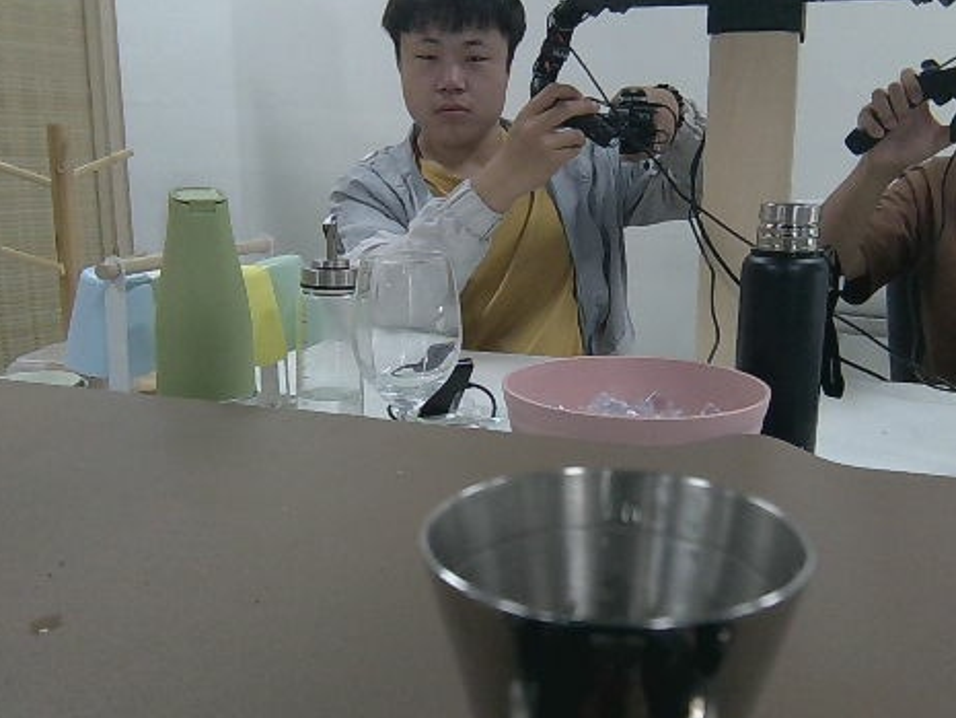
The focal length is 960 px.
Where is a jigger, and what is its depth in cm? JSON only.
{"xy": [615, 601], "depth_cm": 13.8}
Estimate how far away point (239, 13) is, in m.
2.589
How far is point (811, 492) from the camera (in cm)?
46.2
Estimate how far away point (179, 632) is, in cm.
32.5
